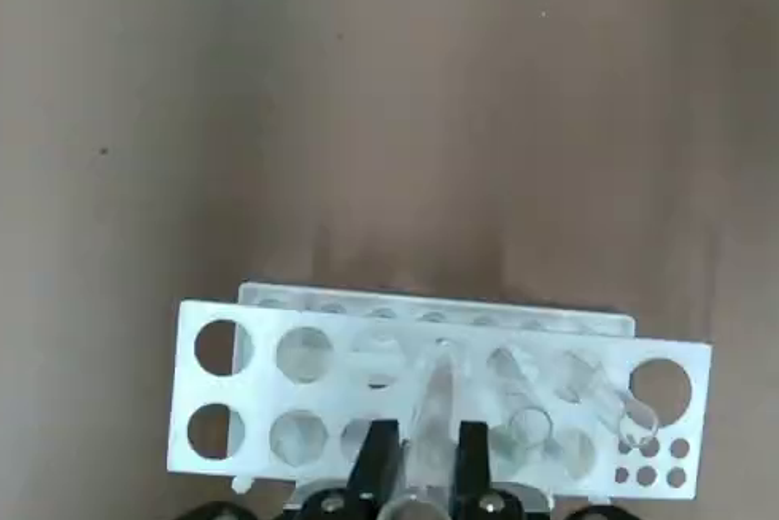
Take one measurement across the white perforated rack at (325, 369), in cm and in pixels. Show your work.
True span: about 22.1 cm
Edges: (175, 376), (703, 410)
Span in the image = sqrt((703 - 175)^2 + (410 - 376)^2) = 529 px
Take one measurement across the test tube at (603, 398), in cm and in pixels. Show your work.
True span: about 5.1 cm
Edges: (559, 365), (653, 436)
Span in the image = sqrt((653 - 559)^2 + (436 - 365)^2) = 118 px
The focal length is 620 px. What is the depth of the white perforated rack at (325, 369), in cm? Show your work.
Depth = focal length * true span / span in the image = 620 * 22.1 / 529 = 25.9 cm
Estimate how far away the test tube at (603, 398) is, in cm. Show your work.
Depth = focal length * true span / span in the image = 620 * 5.1 / 118 = 26.8 cm
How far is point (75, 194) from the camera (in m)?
0.33
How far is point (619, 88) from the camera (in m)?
0.35
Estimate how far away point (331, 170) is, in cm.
34.0
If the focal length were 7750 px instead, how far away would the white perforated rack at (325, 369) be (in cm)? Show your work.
Depth = focal length * true span / span in the image = 7750 * 22.1 / 529 = 323.8 cm
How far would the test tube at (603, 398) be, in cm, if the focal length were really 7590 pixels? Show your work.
Depth = focal length * true span / span in the image = 7590 * 5.1 / 118 = 328.0 cm
